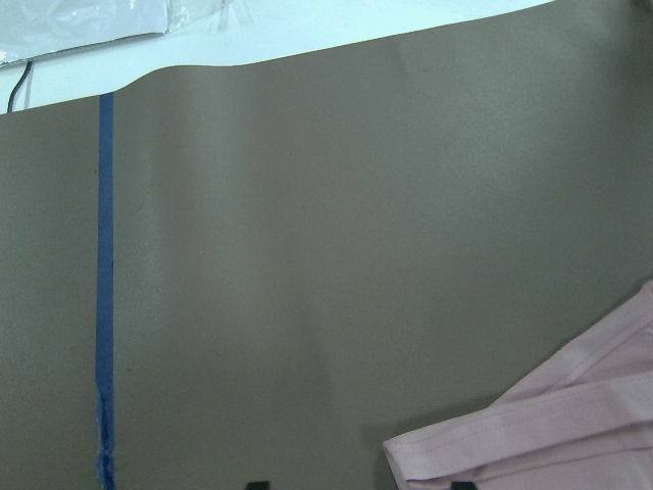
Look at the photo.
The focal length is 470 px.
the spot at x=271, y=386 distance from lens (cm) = 25
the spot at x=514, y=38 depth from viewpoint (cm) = 31
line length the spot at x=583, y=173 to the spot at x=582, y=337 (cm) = 10
